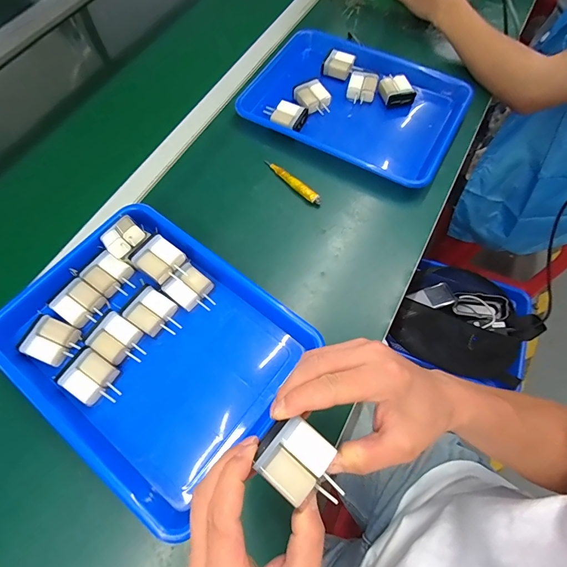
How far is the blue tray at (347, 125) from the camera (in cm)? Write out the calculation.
Edges: (266, 65), (451, 143)
Real size across the line of sight ≈ 33.6 cm
Size in the image = √((451 - 266)² + (143 - 65)²) = 201 px
Focal length ≈ 340 px
Depth = focal length × real size / size in the image = 340 × 33.6 / 201 = 56.8 cm
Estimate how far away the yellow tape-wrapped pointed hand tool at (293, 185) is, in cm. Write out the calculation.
Edges: (265, 161), (320, 204)
Real size across the line of sight ≈ 10.5 cm
Size in the image = √((320 - 265)² + (204 - 161)²) = 70 px
Depth = focal length × real size / size in the image = 340 × 10.5 / 70 = 51.0 cm
